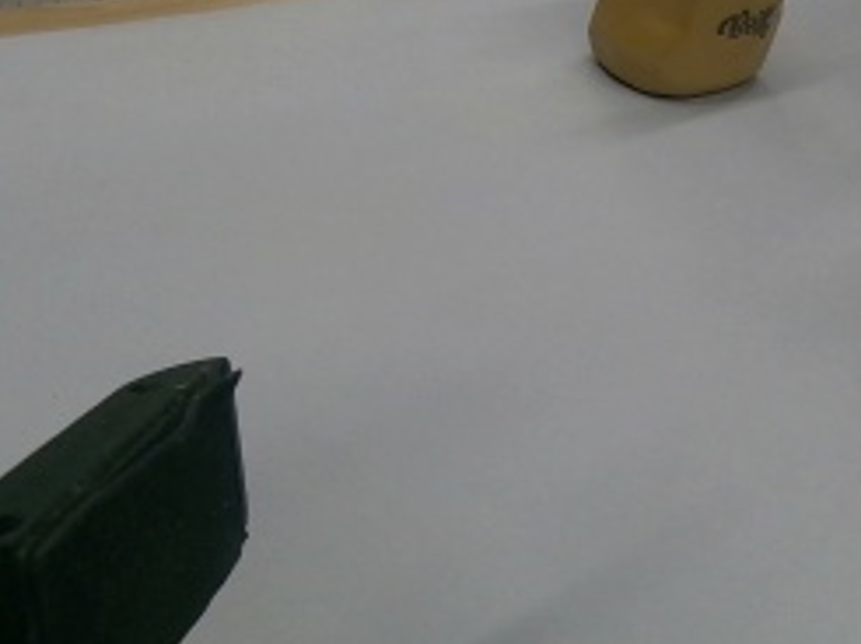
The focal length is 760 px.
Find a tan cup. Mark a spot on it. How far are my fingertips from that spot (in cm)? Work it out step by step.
Where the fingertips would meet: at (576, 393), depth: about 11.4 cm
Tan cup: at (687, 5), depth: about 30.9 cm
Ahead = object depth - fingertip depth = 30.9 - 11.4 = 19.5 cm
Right of the fingertips: about 6.2 cm
Down from the fingertips: about -14.6 cm
Total distance = sqrt(ahead^2 + right^2 + down^2) = sqrt(19.5^2 + 6.2^2 + (-14.6)^2) = 25.1 cm
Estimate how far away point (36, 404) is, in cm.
18.3
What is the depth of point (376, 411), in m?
0.191
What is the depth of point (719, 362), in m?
0.215
